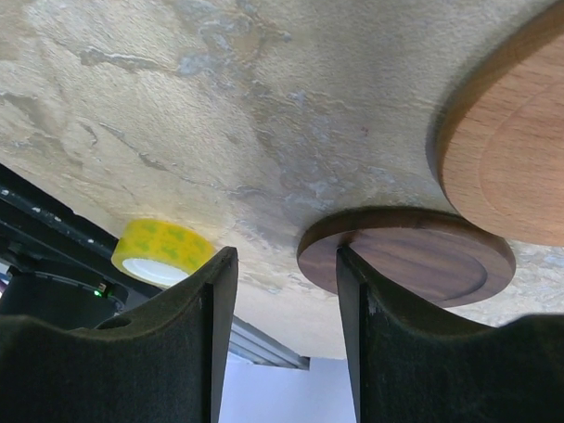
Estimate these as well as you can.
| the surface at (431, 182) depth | 11.2 centimetres |
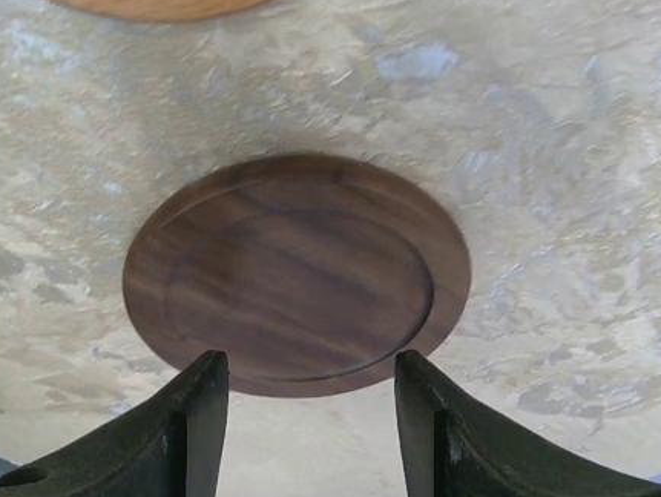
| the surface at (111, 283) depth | 15.6 centimetres |
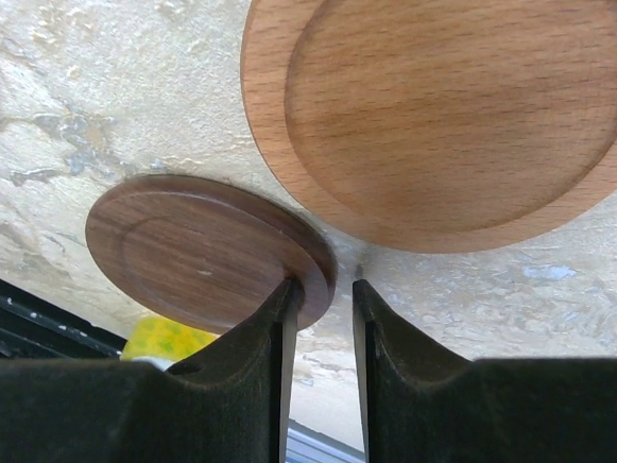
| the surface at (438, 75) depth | 8.2 centimetres |
